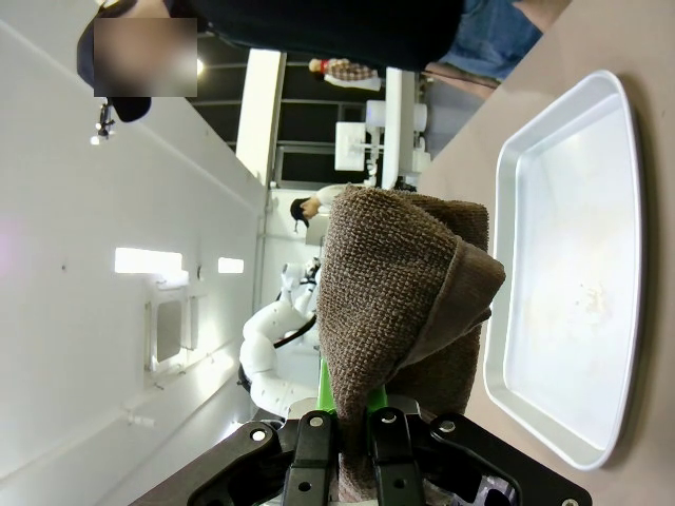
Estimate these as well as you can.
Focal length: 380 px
need distance the spot at column 377, row 326 to the folded brown cloth located at column 406, row 306
Use centimetres. Use a full sentence.
A string stretched from the spot at column 377, row 326 to the folded brown cloth located at column 406, row 306 would measure 1 cm.
In three-dimensional space, how far apart are the spot at column 165, row 108 and the spot at column 29, row 163? Use centimetres. Reply in plain English.
Straight-line distance, the spot at column 165, row 108 to the spot at column 29, row 163: 158 cm.
What's the camera depth reading for the spot at column 636, row 221? Use centimetres. Use a full sentence.
The camera sees the spot at column 636, row 221 at a depth of 23 cm.
Range to the spot at column 165, row 108? Use centimetres. Use a full sentence.
From the viewpoint of this photo, the spot at column 165, row 108 is 284 cm away.
Give the depth of the folded brown cloth located at column 406, row 306 relative to the camera. Use centimetres. Use a full sentence.
The camera is separated from the folded brown cloth located at column 406, row 306 by 11 cm.
